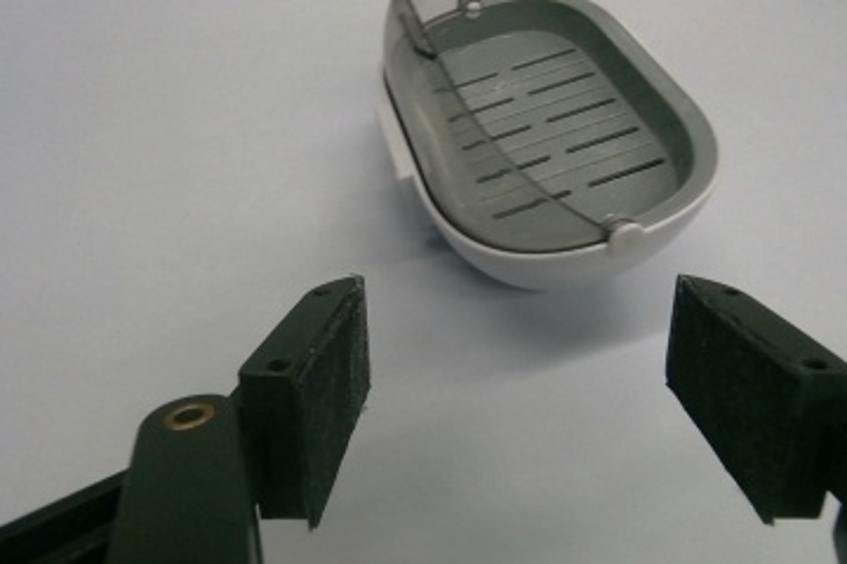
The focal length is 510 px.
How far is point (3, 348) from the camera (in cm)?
13.8
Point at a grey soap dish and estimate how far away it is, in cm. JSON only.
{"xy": [551, 139], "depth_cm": 17.0}
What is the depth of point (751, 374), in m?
0.077
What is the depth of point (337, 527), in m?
0.121
